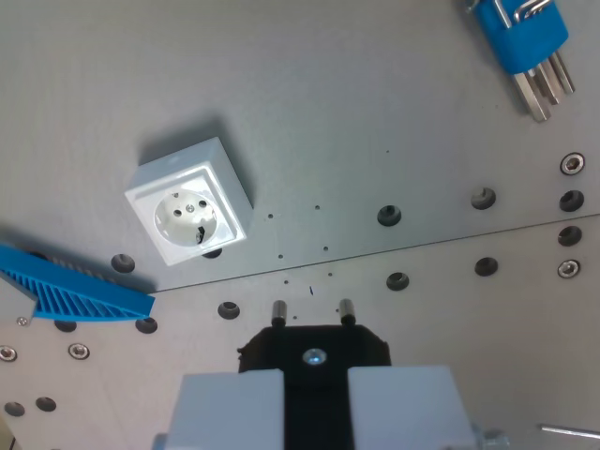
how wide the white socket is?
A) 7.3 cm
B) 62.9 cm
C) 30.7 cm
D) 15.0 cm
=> A
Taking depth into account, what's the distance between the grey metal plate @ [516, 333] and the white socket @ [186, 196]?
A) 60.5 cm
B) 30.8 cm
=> B
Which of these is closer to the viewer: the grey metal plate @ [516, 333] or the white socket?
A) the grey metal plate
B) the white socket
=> B
